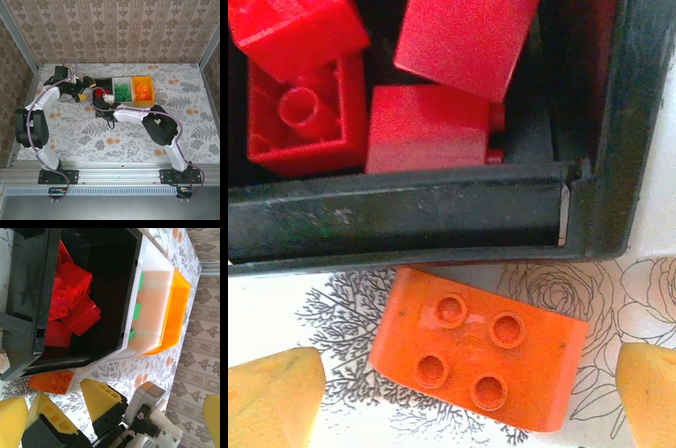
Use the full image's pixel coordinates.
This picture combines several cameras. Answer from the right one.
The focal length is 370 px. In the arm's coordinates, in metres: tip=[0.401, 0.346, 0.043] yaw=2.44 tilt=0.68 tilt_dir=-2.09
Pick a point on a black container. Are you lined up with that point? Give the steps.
Black container: pixel (399, 219)
Going straight down, the gripper lands at: (473, 359)
Error right in the picture: about -0.013 m
Error up in the picture: about 0.034 m
Picture right, in the arm's axes = (cos(yaw), sin(yaw)) = (cos(2.44), sin(2.44)) = (-0.764, 0.645)
Picture up, in the arm's axes = (-sin(yaw), cos(yaw)) = (-0.645, -0.764)
Move = error right * picture right + error up * picture up = -0.013 * (-0.764, 0.645) + 0.034 * (-0.645, -0.764) = (-0.012, -0.034) m
Goal = tip + move = (0.401, 0.346) + (-0.012, -0.034) = (0.389, 0.312) m
Distance to move = sqrt((-0.012)^2 + (-0.034)^2) = 0.036 m
Lined up (within 0.02 m)? 0.036 >= 0.02, so no
